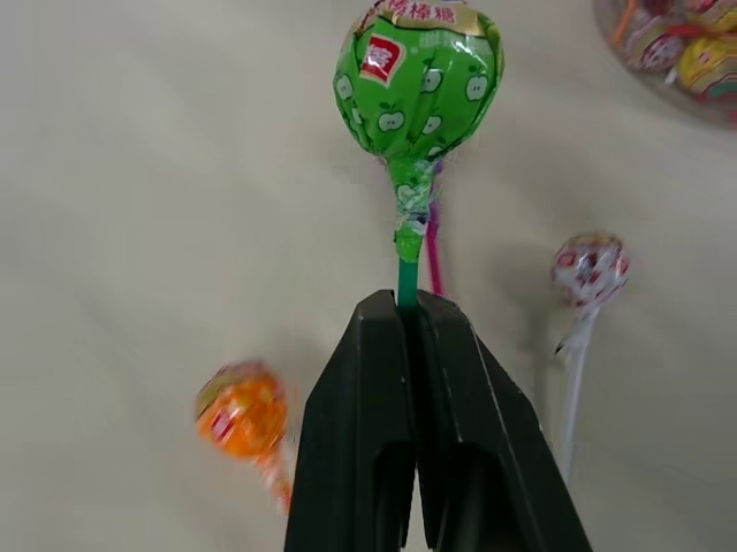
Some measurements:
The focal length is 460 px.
Check whether the green-stick lollipop near (418, 75) lies at a greater depth than the spot at (273, 391).
a) Yes
b) No
Answer:
b
Less than 300 millimeters between the lens and the white-stick lollipop near (589, 268)?
a) Yes
b) No
Answer:
a
What depth would a depth sensor at the camera report for the spot at (260, 451)?
a) 135 millimeters
b) 85 millimeters
Answer:
a
Would you say the spot at (659, 107) is behind the orange lollipop near (238, 412), depth-wise, from the camera's view?
a) No
b) Yes
Answer:
b
Is the gap between the camera and the spot at (409, 290) smaller than 180 millimeters?
a) No
b) Yes
Answer:
b
What distance separates the spot at (437, 36) from the camera?
a) 92 millimeters
b) 59 millimeters
Answer:
a
distance camera the spot at (580, 251)
a) 282 millimeters
b) 163 millimeters
c) 845 millimeters
d) 488 millimeters
Answer:
b
